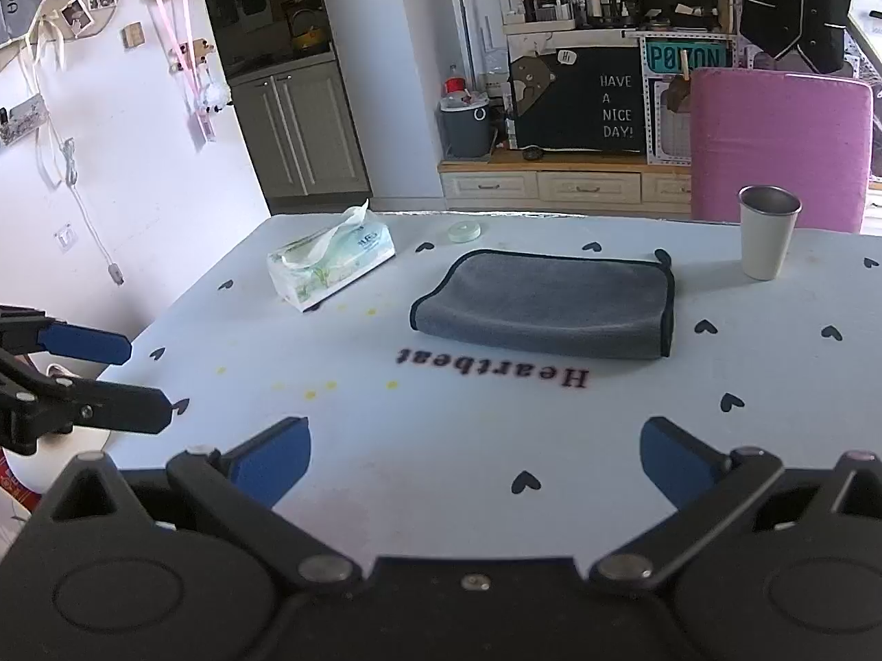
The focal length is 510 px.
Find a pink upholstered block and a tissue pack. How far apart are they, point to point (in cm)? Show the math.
Pink upholstered block: at (797, 133), depth ≈ 159.3 cm
Tissue pack: at (310, 269), depth ≈ 68.8 cm
Gap across the image ≈ 155.7 cm
Depth gap = 159.3 - 68.8 = 90.5 cm
Straight-line distance = sqrt(gap across the image^2 + depth gap^2) = sqrt(155.7^2 + 90.5^2) = 180.1 cm
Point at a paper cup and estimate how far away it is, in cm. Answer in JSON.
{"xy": [767, 210], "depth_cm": 58.3}
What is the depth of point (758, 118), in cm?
162.4
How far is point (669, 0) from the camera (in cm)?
200.1
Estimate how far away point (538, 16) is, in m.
2.026
